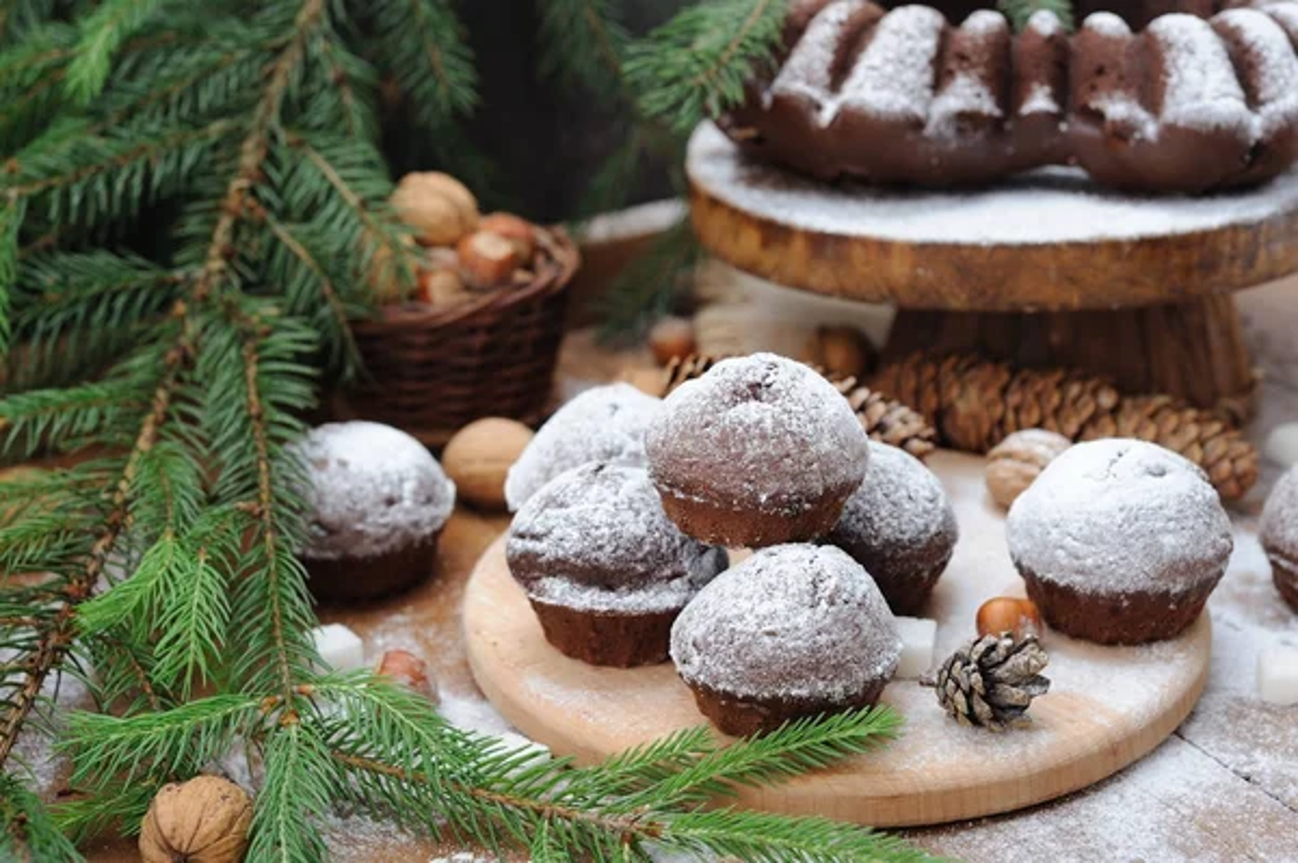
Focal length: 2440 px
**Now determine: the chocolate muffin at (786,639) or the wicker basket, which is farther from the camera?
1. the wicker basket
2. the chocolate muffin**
1

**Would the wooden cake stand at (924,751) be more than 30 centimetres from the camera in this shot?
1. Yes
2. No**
1

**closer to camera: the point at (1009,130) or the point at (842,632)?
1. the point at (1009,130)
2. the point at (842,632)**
2

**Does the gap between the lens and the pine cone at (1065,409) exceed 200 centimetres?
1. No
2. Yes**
1

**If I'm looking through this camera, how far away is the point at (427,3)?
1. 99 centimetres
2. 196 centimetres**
1

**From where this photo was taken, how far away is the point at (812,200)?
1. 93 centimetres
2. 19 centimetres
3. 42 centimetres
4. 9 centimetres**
1

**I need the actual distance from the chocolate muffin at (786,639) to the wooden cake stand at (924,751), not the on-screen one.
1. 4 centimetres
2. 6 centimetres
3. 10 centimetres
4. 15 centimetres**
2

